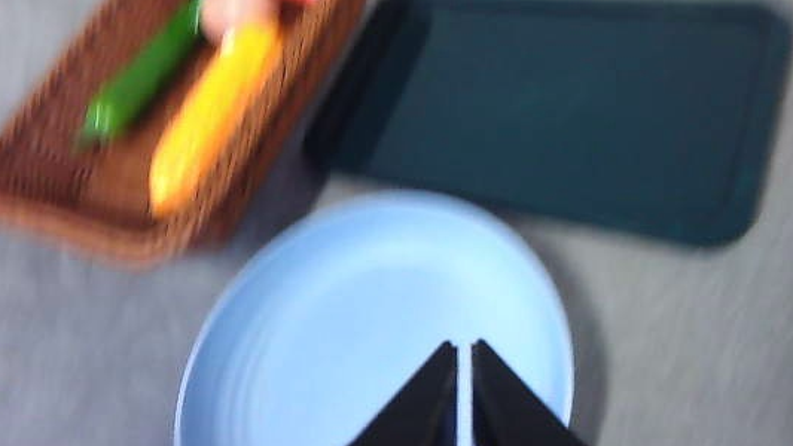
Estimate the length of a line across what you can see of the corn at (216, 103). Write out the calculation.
True span ≈ 14.3 cm
Edge pixels: (152, 207), (266, 23)
Span in pixels = √((266 − 152)² + (207 − 23)²) = 216 px
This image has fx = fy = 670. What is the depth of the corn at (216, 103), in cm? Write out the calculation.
Distance from the camera = focal length × true span ÷ span in pixels = 670 × 14.3 ÷ 216 = 44.4 cm
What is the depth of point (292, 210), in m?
0.42
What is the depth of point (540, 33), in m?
0.41
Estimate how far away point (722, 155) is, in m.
0.34
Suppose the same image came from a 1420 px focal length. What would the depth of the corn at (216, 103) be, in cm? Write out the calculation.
Distance from the camera = focal length × true span ÷ span in pixels = 1420 × 14.3 ÷ 216 = 94.0 cm
